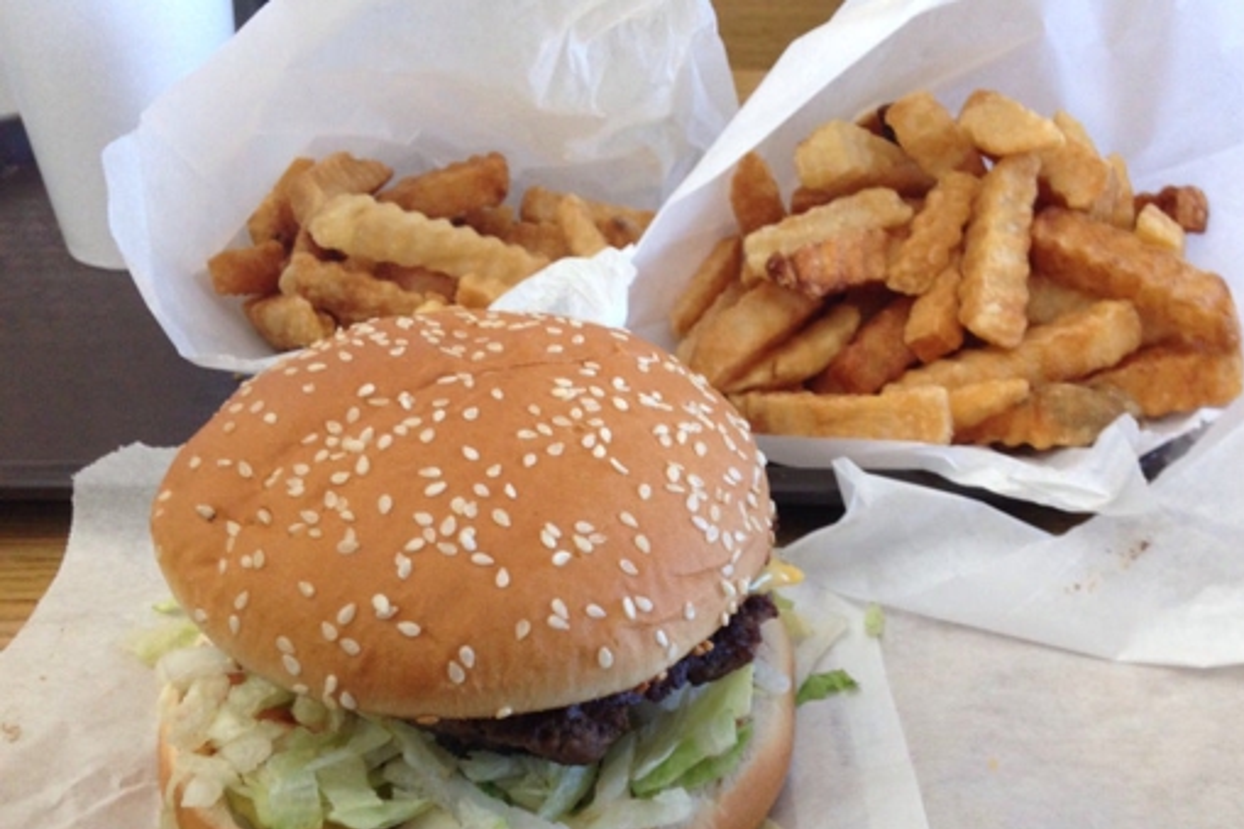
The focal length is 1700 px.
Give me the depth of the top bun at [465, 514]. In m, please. 0.305 metres.
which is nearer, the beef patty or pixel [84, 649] The beef patty.
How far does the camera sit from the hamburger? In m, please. 0.298 metres.
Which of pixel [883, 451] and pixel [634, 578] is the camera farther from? Pixel [883, 451].
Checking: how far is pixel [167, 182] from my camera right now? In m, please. 0.460 metres.
